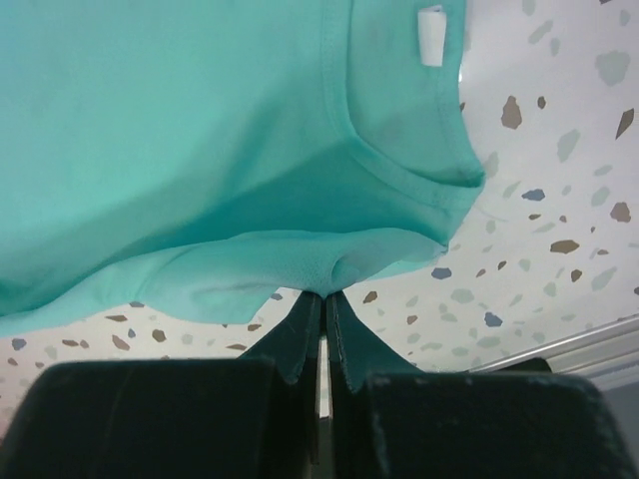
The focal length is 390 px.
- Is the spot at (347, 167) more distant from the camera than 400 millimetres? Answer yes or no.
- No.
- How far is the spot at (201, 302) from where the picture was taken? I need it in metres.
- Roughly 0.269 metres.
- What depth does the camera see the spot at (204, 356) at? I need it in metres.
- Roughly 0.368 metres.
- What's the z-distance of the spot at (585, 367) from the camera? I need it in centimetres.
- Roughly 36.9 centimetres.
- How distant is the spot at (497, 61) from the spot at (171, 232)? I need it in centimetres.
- Roughly 23.4 centimetres.
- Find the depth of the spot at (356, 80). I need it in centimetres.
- Roughly 22.5 centimetres.
